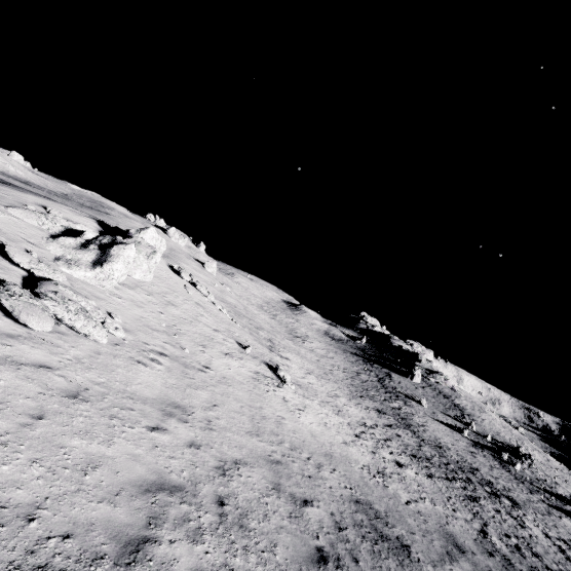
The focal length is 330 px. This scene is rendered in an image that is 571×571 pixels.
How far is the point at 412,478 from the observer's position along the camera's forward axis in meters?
20.3

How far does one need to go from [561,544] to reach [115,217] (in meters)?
63.2

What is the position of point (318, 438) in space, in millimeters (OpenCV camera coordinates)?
(1803, 8235, 17529)

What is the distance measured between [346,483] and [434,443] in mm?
27650

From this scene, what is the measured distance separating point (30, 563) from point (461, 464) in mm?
37172

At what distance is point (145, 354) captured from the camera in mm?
12583

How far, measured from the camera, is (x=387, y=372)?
72.0 meters

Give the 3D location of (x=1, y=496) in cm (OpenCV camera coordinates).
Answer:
(-383, 286, 441)

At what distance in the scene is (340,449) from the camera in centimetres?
1795

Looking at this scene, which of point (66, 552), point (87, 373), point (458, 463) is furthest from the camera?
point (458, 463)

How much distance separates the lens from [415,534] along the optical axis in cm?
1276

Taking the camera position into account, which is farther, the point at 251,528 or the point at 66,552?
the point at 251,528

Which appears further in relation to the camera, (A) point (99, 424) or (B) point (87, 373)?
(B) point (87, 373)

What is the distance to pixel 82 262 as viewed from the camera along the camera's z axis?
50.1ft

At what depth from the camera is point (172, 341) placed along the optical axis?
16371 millimetres

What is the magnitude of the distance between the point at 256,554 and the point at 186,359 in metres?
9.99

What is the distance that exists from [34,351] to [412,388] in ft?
227

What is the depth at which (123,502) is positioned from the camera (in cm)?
558

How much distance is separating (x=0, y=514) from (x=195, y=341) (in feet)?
47.1

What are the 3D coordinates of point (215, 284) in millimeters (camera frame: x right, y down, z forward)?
(-11440, 45, 53642)

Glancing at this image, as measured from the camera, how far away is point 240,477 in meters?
9.04

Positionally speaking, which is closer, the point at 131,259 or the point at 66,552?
the point at 66,552

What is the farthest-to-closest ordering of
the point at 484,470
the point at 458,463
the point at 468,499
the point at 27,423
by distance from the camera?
the point at 484,470 → the point at 458,463 → the point at 468,499 → the point at 27,423
